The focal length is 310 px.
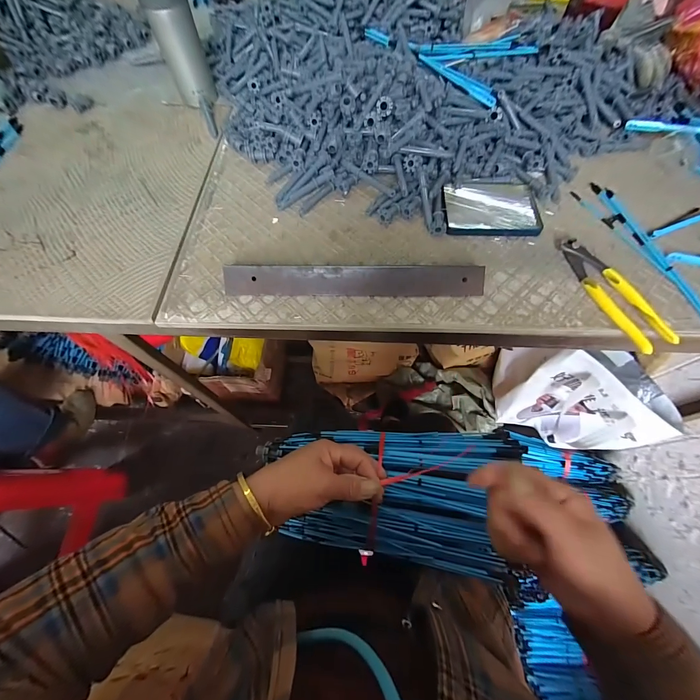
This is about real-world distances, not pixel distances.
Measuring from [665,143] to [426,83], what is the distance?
38.0 cm

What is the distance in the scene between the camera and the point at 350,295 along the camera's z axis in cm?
38.8

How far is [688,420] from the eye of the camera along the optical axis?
689 millimetres

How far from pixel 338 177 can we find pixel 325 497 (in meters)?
0.42

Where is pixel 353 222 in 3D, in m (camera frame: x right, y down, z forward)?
(0.005, -0.182, 0.444)

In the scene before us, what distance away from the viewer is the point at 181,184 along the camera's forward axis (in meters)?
0.48

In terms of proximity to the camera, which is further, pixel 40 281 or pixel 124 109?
pixel 124 109

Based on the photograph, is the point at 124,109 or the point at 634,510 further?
the point at 634,510

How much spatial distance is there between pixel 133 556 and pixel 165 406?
88.0cm

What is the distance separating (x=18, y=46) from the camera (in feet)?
1.96

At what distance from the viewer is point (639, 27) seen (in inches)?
20.88

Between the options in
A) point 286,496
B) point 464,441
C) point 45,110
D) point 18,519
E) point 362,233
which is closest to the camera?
point 286,496

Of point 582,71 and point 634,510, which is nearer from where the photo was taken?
point 582,71

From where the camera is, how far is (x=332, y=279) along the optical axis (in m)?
0.38

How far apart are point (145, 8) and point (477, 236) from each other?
59.3 centimetres

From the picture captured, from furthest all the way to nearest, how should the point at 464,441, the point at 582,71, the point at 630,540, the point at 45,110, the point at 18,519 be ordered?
the point at 18,519, the point at 630,540, the point at 45,110, the point at 582,71, the point at 464,441

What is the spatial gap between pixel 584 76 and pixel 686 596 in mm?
1039

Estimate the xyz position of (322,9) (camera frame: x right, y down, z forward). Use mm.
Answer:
(-51, -639, 584)

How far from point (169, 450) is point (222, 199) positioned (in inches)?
34.59

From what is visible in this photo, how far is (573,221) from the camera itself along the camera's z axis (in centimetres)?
43.9

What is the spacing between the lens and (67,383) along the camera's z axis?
0.97m

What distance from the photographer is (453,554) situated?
0.34 m

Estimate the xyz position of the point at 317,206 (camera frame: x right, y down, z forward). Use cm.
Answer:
(-4.8, -21.1, 45.8)
